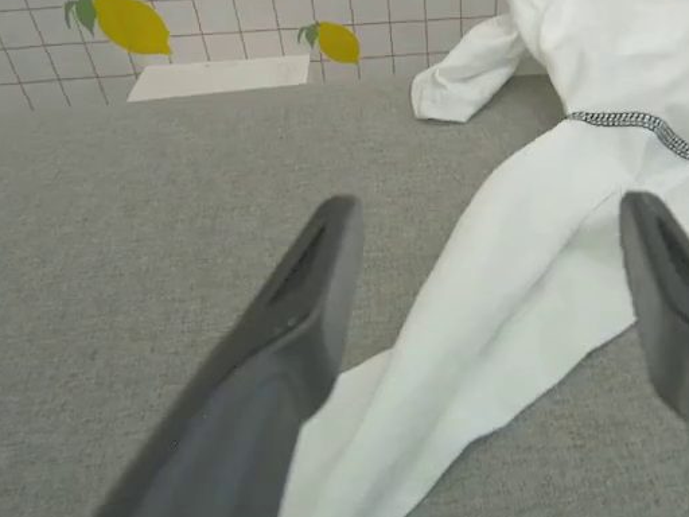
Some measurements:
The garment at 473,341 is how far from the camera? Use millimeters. 216 millimeters
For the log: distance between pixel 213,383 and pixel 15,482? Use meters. 0.178 meters
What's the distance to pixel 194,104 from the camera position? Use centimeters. 40.5 centimeters
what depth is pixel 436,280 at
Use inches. 8.8 inches
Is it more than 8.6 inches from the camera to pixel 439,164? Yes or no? Yes
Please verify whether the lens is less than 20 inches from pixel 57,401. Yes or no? Yes
